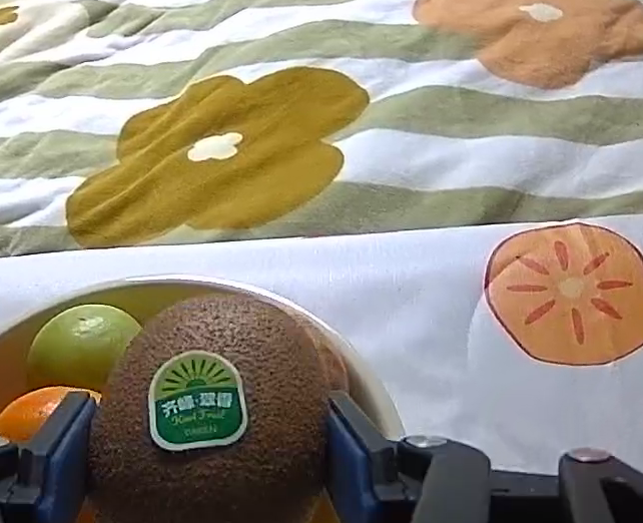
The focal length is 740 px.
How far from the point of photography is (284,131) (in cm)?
69.7

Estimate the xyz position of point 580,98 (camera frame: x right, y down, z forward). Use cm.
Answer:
(26.3, -15.8, 70.7)

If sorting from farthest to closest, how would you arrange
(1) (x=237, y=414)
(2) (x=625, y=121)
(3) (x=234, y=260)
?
(2) (x=625, y=121)
(3) (x=234, y=260)
(1) (x=237, y=414)

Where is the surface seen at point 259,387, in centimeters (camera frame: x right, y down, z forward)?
(-1.0, 2.1, 12.5)

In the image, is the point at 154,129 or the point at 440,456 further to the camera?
the point at 154,129

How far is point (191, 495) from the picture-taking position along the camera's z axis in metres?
0.116

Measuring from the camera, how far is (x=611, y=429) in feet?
0.911

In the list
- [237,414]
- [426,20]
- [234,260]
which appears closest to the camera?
[237,414]

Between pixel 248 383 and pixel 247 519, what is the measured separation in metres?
0.023

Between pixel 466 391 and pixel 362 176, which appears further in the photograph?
pixel 362 176

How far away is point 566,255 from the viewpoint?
341 millimetres

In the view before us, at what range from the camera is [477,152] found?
0.654m

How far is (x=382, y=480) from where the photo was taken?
0.105 metres

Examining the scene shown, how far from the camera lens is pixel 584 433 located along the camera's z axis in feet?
0.913

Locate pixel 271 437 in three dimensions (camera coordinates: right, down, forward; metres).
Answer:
(-0.008, 0.029, 0.121)

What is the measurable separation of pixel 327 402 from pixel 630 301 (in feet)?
0.764

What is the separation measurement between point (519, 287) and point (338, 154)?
1.150ft

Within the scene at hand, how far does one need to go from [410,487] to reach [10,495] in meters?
0.056

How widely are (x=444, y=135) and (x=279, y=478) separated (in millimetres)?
584

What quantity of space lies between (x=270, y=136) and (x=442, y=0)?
306 mm

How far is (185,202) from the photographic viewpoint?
649 millimetres

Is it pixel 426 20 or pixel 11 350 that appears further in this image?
pixel 426 20

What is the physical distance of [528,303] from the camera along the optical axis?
0.324 m
